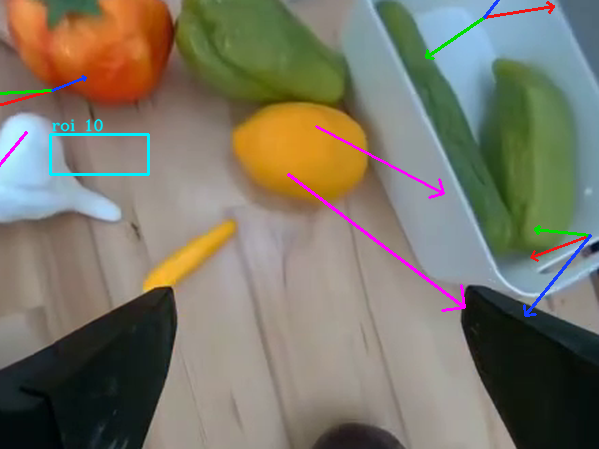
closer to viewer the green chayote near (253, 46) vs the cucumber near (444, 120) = green chayote
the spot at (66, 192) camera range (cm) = 22.5
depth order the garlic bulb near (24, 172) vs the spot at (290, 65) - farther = spot at (290, 65)
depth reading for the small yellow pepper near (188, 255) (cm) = 25.1
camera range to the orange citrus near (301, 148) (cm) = 23.8
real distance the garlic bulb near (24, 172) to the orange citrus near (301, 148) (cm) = 13.8
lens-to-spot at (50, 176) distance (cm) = 21.4
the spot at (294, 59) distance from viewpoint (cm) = 23.9
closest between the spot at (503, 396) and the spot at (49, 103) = spot at (503, 396)
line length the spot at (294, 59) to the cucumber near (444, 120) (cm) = 9.5
